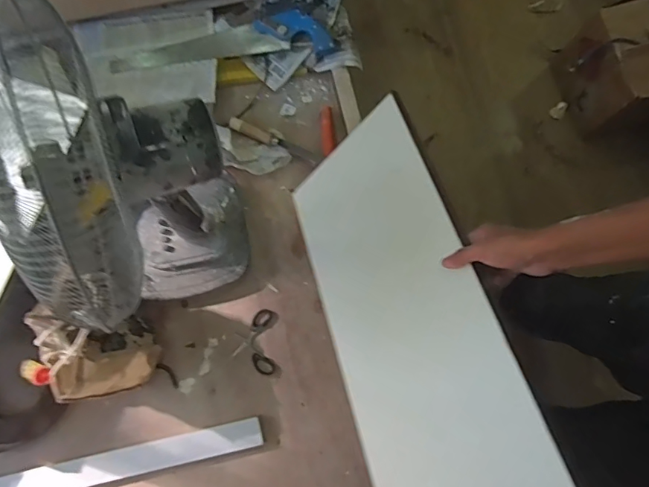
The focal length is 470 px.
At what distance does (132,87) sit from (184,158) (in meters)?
0.597

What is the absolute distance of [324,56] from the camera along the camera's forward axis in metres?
1.054

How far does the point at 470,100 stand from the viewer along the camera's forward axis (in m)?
1.509

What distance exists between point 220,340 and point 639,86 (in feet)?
3.985

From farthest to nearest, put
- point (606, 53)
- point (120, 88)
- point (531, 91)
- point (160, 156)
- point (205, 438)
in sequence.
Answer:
point (531, 91) → point (606, 53) → point (120, 88) → point (205, 438) → point (160, 156)

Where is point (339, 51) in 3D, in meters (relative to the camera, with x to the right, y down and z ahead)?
(0.030, -0.426, 1.049)

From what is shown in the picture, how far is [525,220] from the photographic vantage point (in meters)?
1.430

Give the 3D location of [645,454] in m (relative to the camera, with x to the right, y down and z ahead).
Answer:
(0.393, 0.259, 0.599)

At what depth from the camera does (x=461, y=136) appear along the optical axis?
4.849 feet

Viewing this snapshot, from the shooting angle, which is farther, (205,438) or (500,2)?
(500,2)

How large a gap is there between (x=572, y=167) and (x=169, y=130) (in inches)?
52.78

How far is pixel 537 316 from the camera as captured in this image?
37.92 inches

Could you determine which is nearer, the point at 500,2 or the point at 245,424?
the point at 245,424

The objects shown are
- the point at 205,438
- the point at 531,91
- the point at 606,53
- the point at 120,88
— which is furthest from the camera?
the point at 531,91

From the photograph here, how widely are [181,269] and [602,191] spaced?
50.18 inches

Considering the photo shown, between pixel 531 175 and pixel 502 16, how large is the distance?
543mm

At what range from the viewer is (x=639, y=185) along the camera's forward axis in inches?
59.10

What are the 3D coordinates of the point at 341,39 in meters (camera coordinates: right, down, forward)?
(0.037, -0.458, 1.063)

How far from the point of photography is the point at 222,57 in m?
1.075

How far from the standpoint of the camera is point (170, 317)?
0.960 meters

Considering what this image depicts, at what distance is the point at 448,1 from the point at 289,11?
2.496ft

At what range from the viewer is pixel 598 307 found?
761mm
